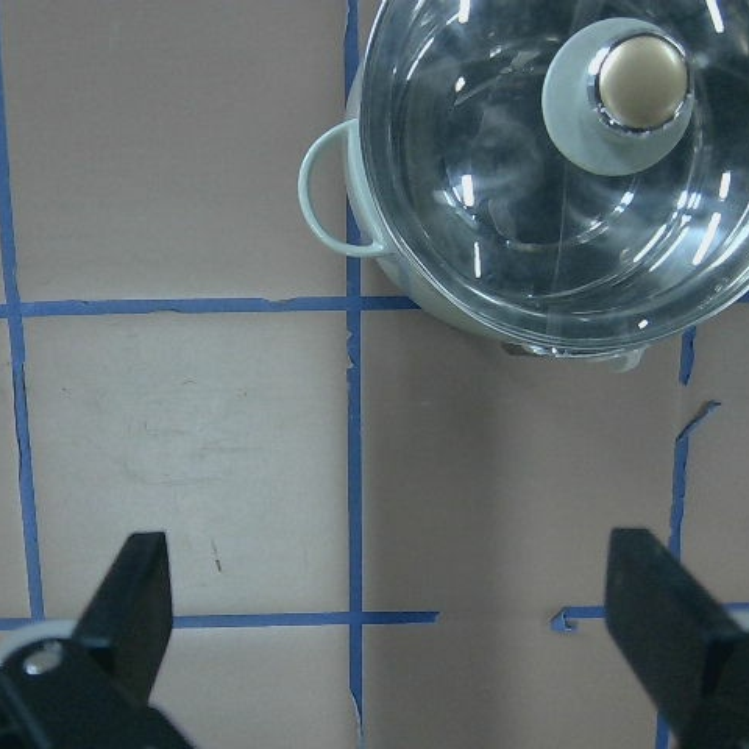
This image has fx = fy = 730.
> Looking at the gripper, is the lid off to its left or its right?
Right.
> How far forward of the tool tip is the lid, along the tool axis (centimeters)?
20.3 cm.
